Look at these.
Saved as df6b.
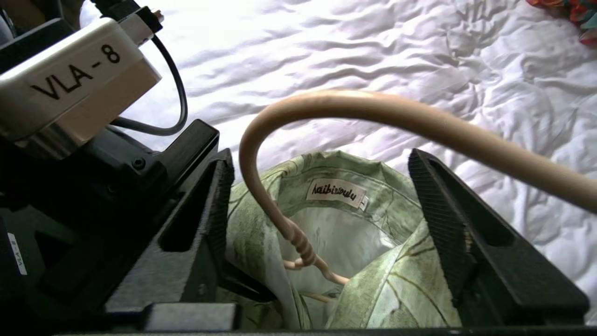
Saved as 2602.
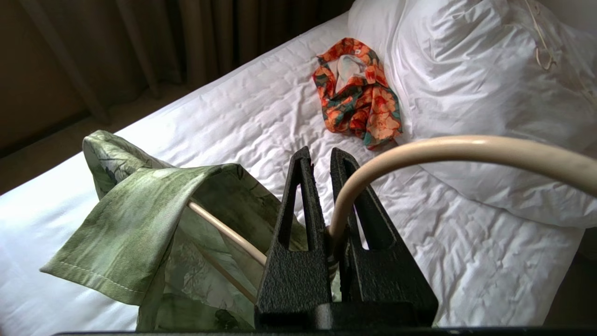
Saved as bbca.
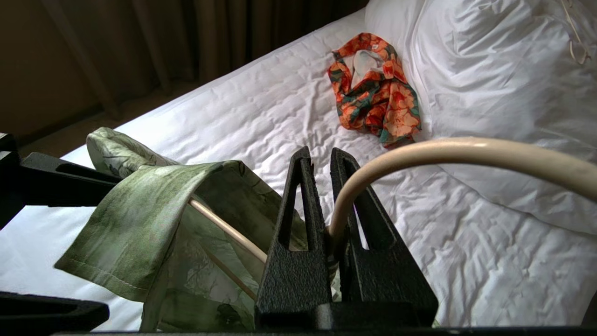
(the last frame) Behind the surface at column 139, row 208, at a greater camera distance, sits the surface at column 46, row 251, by 48.9 centimeters.
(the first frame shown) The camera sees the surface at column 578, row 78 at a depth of 60.4 centimeters.
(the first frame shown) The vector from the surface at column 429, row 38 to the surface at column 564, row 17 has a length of 30.8 centimeters.
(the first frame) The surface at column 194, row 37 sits 59.5 centimeters from the camera.
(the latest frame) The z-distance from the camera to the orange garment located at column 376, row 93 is 88.1 centimeters.
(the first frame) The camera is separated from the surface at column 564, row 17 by 63.9 centimeters.
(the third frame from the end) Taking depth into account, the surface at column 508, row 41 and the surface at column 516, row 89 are 11.6 centimeters apart.
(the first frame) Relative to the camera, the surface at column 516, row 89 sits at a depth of 59.0 centimeters.
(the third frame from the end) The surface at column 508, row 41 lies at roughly 62.4 centimeters from the camera.
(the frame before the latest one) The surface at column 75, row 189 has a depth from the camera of 75.7 centimeters.
